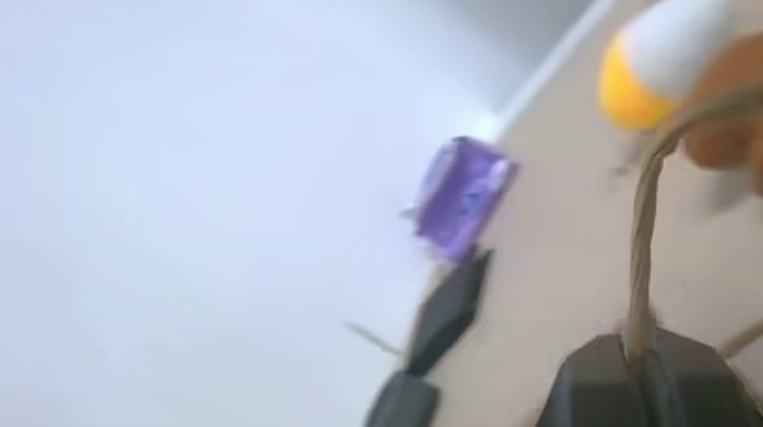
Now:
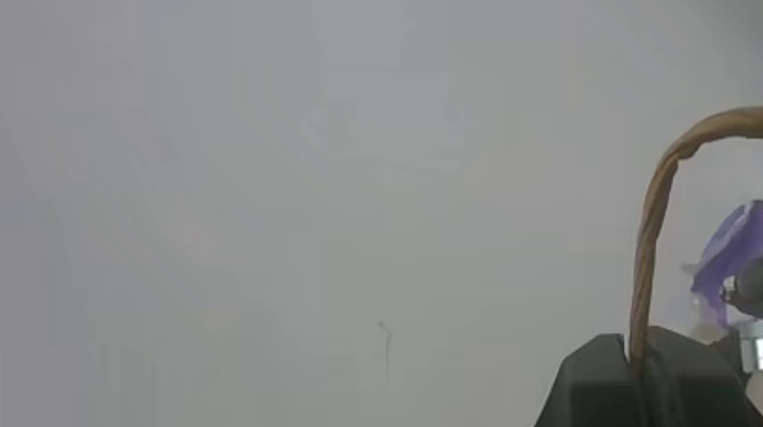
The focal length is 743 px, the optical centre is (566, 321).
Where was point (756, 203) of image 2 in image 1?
[460, 140]
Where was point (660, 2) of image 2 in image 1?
out of view
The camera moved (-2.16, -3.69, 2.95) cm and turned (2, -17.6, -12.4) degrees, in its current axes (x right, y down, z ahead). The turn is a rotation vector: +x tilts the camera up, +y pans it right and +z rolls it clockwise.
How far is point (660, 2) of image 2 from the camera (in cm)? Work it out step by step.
Match in image 1: out of view, so can't triangulate
Depth ≈ 92.6 cm
